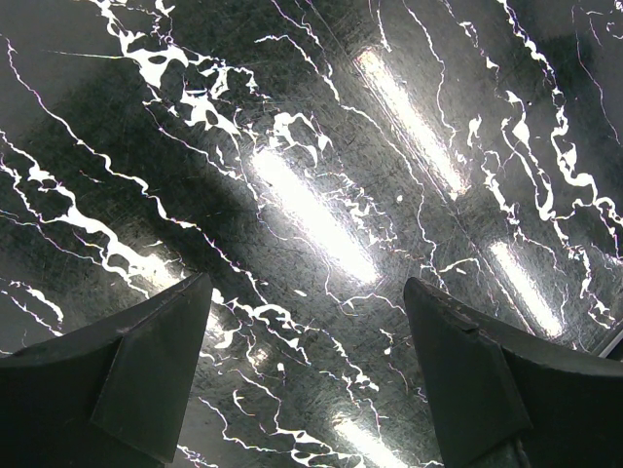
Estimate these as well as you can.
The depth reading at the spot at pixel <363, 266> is 288 mm.
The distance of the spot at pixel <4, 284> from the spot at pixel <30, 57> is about 127 mm.
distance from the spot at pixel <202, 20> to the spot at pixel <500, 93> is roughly 224 mm
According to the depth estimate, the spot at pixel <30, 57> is 199 mm from the camera.
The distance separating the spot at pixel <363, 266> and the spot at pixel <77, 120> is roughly 207 mm.
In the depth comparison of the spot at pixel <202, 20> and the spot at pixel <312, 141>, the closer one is the spot at pixel <202, 20>.
